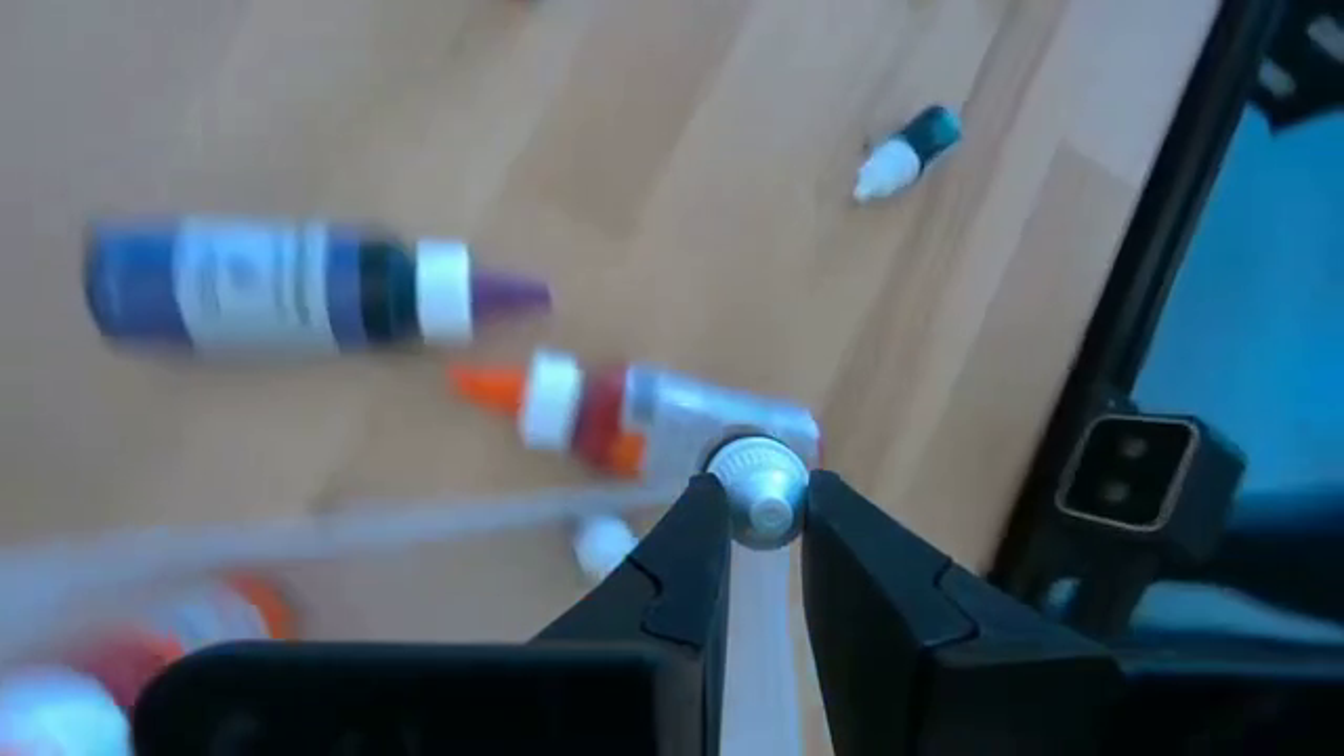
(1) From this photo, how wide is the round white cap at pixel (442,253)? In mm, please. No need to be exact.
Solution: 15 millimetres
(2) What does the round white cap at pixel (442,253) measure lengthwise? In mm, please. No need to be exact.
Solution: 31 millimetres
